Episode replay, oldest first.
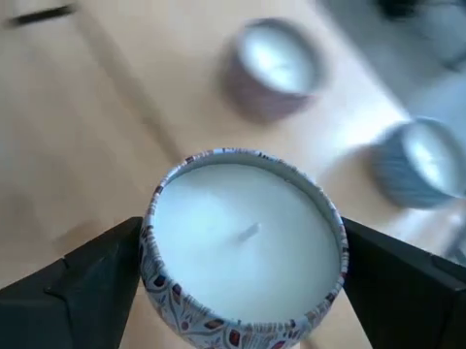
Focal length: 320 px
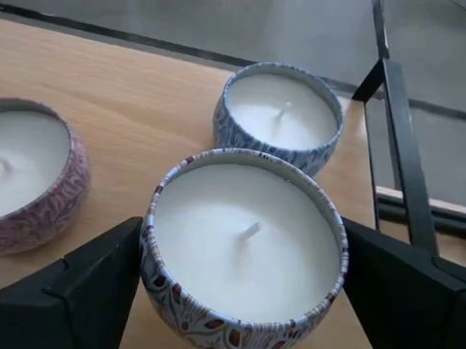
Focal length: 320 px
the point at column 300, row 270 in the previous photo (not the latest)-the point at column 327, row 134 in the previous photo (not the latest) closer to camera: the point at column 300, row 270 in the previous photo (not the latest)
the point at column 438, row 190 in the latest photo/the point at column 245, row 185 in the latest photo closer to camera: the point at column 245, row 185 in the latest photo
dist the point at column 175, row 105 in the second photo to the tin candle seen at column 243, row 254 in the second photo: 0.123m
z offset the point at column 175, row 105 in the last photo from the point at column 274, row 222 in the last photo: 0.090m
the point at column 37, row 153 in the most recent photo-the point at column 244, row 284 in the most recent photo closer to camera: the point at column 244, row 284 in the most recent photo
